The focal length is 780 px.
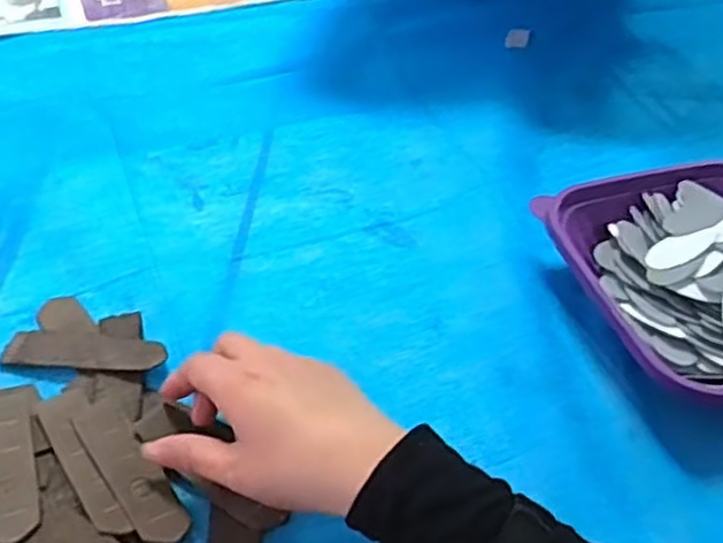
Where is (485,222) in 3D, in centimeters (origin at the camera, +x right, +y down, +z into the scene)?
(8.7, -3.3, 54.4)

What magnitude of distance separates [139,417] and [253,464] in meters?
0.102

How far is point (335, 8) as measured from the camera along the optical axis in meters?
0.745

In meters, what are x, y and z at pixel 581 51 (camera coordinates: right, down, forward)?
(0.197, -0.194, 0.713)

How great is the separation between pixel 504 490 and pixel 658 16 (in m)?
0.579

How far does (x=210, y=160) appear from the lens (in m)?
0.594

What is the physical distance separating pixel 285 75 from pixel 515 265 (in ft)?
0.894

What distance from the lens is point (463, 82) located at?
2.165 ft

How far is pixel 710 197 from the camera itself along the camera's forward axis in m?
0.523

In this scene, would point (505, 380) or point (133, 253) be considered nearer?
point (505, 380)

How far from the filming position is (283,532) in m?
0.383

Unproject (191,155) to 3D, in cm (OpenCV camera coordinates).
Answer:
(-12.5, -8.3, 59.7)

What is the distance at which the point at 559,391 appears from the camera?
0.448m

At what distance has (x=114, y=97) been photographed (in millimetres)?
630

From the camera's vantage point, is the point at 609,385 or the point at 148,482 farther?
the point at 609,385

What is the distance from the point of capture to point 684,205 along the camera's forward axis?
0.527 meters

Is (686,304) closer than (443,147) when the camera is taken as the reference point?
Yes

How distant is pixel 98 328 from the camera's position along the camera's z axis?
47.2 centimetres

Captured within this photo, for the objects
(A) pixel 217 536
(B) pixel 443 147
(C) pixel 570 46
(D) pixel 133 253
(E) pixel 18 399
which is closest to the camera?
(A) pixel 217 536

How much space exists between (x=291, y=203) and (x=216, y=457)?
24.2cm

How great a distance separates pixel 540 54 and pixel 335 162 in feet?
0.749

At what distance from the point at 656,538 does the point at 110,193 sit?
1.343 feet

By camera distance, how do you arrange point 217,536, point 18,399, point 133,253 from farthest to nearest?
point 133,253 > point 18,399 > point 217,536
